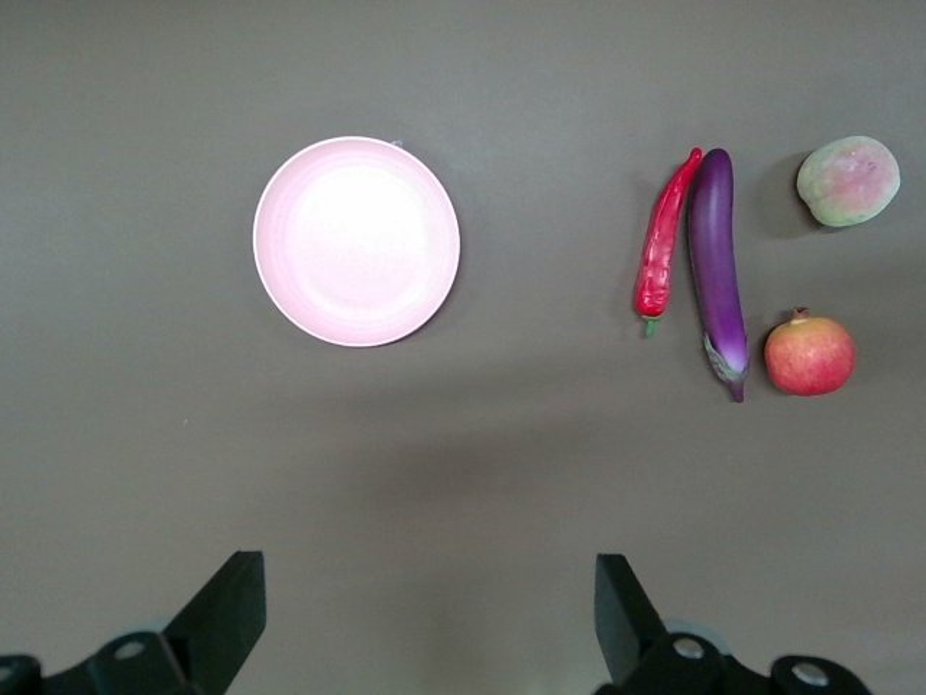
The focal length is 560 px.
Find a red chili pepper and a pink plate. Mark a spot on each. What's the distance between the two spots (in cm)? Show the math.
Red chili pepper: pixel (651, 296), depth ≈ 54.3 cm
Pink plate: pixel (355, 220), depth ≈ 54.5 cm
Gap in the image plane ≈ 29.7 cm
Depth gap = 54.5 − 54.3 = 0.2 cm
Total distance = √(gap in the image plane² + depth gap²) = √(29.7² + 0.2²) = 29.7 cm
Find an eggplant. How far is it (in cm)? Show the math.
Location: (712, 187)
Edges: (706, 154), (726, 384)
Apparent size = √((726 − 706)² + (384 − 154)²) = 231 px
Physical size ≈ 22.4 cm
Distance from the camera = focal length × physical size / apparent size = 560 × 22.4 / 231 = 54.3 cm
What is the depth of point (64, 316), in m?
0.567
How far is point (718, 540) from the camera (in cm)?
61.3
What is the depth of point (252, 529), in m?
0.608
